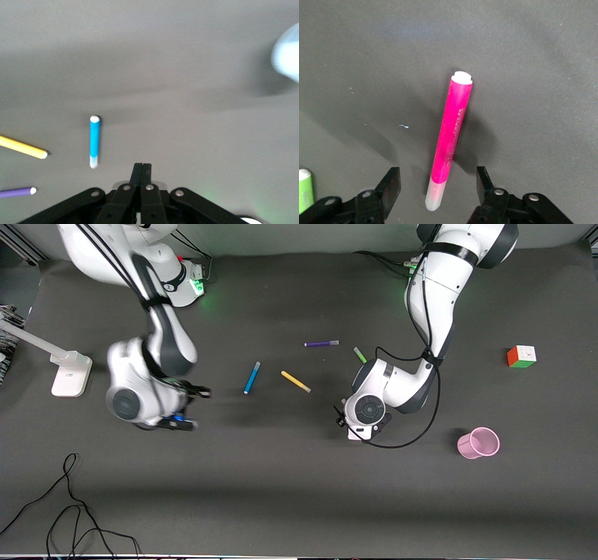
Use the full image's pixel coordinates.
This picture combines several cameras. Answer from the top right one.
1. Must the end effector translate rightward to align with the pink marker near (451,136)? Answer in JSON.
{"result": true}
